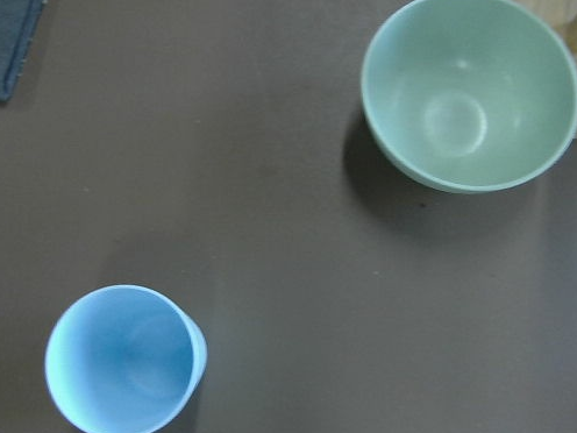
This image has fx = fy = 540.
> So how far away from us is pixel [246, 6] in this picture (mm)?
413 mm
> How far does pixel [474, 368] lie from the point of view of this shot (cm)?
34.6 cm
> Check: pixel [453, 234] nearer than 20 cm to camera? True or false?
false
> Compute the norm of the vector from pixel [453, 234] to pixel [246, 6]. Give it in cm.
22.9 cm
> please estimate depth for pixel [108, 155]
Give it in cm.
38.8 cm
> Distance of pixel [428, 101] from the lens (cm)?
38.3 cm
